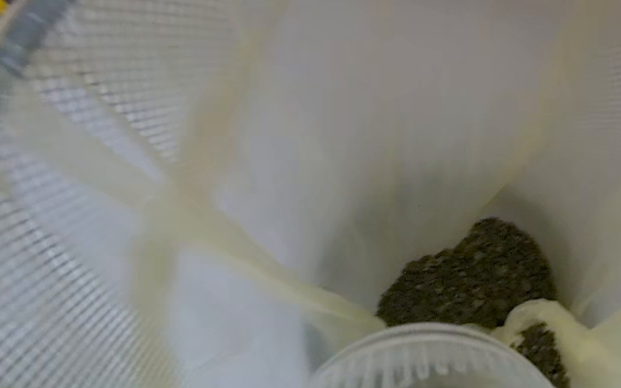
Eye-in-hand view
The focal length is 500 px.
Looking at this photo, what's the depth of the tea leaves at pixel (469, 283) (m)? 0.350m.
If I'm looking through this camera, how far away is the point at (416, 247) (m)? 0.354m.
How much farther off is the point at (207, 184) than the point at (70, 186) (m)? 0.039m.
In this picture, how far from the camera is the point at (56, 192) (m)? 0.160m.
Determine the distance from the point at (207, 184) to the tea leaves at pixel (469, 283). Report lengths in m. 0.222m.
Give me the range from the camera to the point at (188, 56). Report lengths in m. 0.178m.
